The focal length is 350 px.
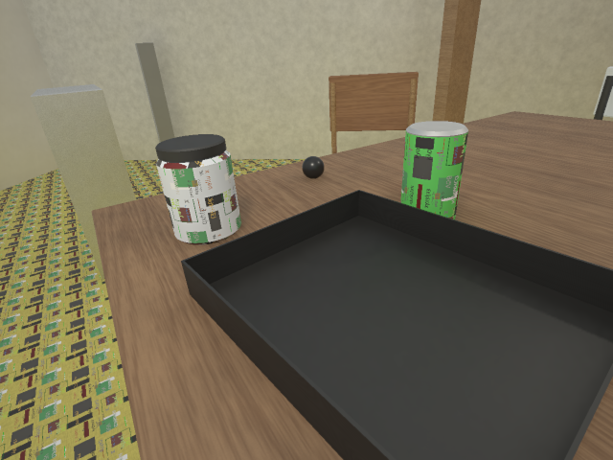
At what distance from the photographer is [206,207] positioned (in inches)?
15.92

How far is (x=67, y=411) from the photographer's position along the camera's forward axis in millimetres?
1105

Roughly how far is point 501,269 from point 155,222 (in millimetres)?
437

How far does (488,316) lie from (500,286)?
49mm

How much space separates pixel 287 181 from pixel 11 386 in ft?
4.27

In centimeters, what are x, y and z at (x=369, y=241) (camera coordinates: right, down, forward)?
(7.3, 1.3, 40.9)

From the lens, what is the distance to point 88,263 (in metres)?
1.92

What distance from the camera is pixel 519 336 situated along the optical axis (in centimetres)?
26.6

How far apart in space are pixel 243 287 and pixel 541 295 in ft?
0.88

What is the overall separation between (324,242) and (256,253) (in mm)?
83

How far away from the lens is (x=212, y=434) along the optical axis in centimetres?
21.4

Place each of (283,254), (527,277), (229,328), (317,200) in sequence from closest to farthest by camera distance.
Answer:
(229,328), (527,277), (283,254), (317,200)

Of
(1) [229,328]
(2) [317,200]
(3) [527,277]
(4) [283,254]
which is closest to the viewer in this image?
(1) [229,328]

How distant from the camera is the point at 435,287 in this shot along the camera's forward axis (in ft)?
1.06

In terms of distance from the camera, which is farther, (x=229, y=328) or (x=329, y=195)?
(x=329, y=195)

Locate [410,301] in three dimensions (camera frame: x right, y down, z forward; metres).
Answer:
(0.092, 0.063, 0.309)

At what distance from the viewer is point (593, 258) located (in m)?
0.36

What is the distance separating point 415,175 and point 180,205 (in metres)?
0.27

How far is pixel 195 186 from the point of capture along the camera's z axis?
1.281 ft

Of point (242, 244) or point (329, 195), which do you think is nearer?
point (242, 244)

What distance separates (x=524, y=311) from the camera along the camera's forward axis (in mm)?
289

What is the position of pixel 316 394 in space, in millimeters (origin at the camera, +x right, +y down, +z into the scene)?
(6, 91, 195)

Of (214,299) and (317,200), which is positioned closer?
(214,299)
